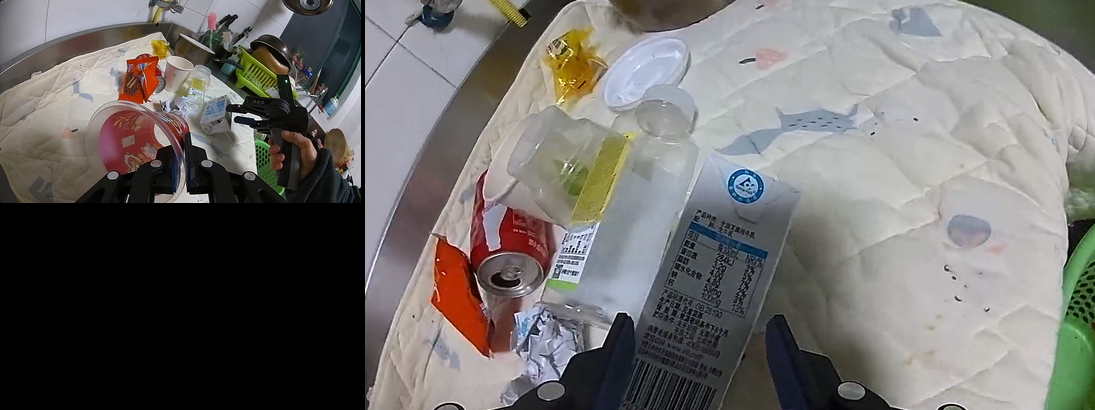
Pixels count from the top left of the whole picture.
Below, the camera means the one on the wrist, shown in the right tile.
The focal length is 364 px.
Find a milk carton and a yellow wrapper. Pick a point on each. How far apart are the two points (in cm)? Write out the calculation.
Milk carton: pixel (711, 280), depth ≈ 13.0 cm
Yellow wrapper: pixel (576, 68), depth ≈ 35.2 cm
Offset in the image plane ≈ 24.0 cm
Depth offset = 35.2 - 13.0 = 22.2 cm
Total distance = sqrt(offset in the image plane^2 + depth offset^2) = sqrt(24.0^2 + 22.2^2) = 32.7 cm
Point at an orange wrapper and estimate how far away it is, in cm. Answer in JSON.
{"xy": [457, 298], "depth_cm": 21.8}
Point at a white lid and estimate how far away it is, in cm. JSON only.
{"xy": [647, 71], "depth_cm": 33.1}
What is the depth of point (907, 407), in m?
0.127
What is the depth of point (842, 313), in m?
0.160
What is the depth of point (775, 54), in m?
0.255
